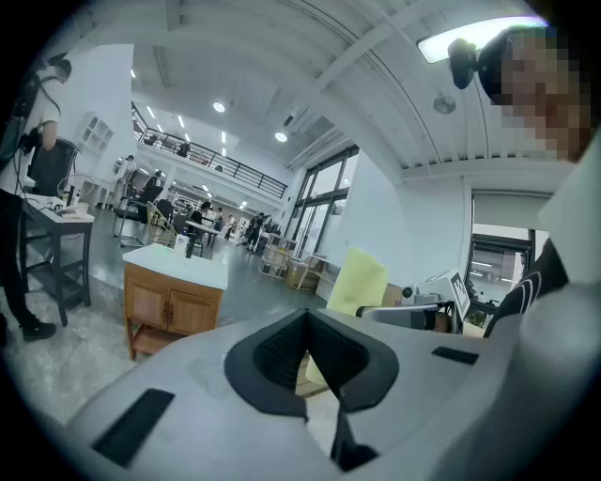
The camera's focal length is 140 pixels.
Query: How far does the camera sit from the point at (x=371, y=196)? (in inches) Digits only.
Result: 100.7
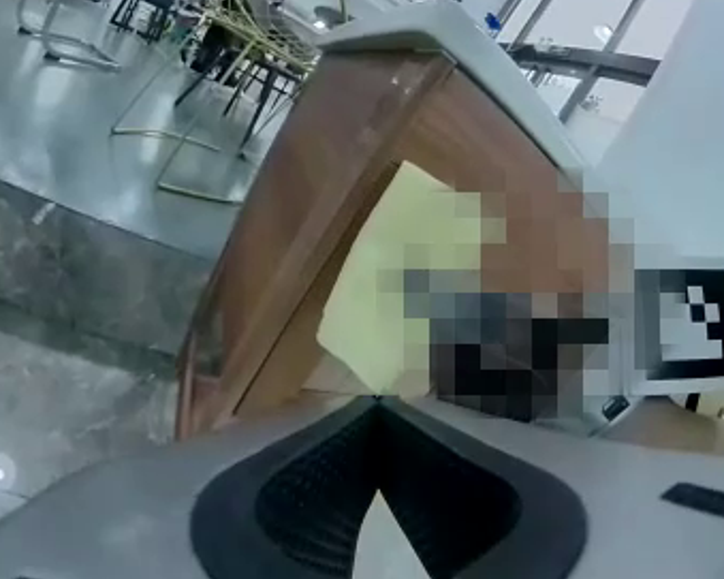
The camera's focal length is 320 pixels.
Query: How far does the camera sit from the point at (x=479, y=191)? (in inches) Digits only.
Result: 8.9
